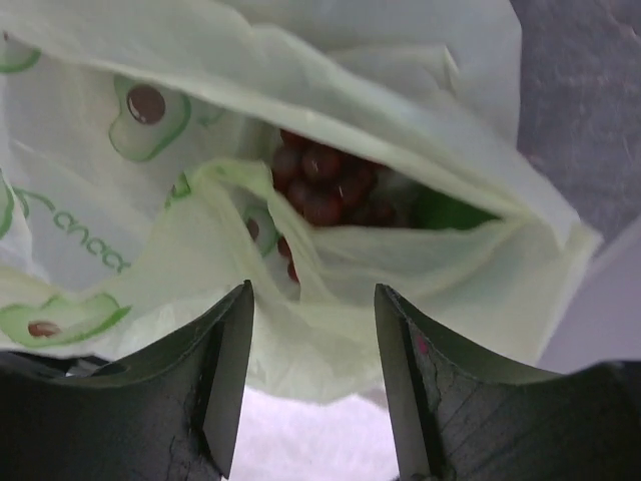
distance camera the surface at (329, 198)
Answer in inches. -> 8.3in
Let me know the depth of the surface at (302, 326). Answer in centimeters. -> 20.8cm
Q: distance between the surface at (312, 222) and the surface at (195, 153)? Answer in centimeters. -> 9.0cm
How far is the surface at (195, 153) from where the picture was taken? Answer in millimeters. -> 241mm
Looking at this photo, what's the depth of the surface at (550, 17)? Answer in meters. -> 0.214m
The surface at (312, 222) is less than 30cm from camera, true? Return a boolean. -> true
